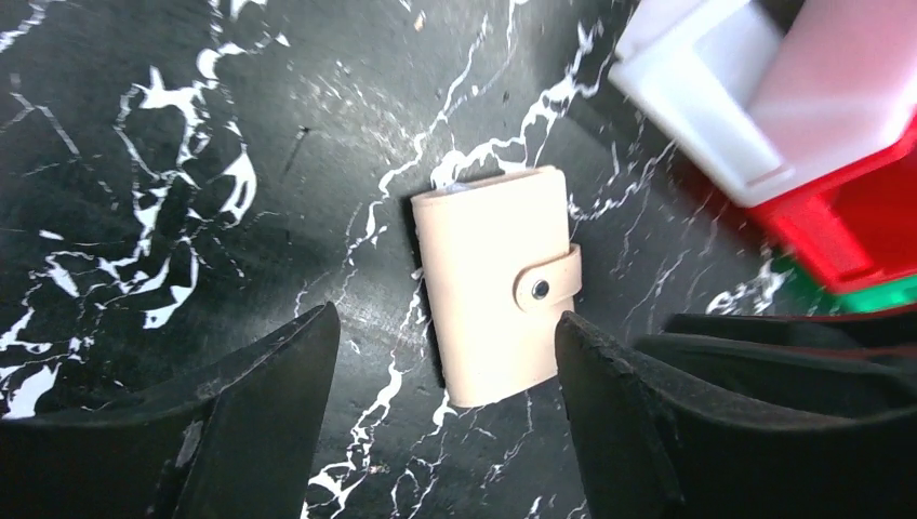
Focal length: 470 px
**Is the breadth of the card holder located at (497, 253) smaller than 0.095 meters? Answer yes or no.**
Yes

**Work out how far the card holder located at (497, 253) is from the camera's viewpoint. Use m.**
About 0.210 meters

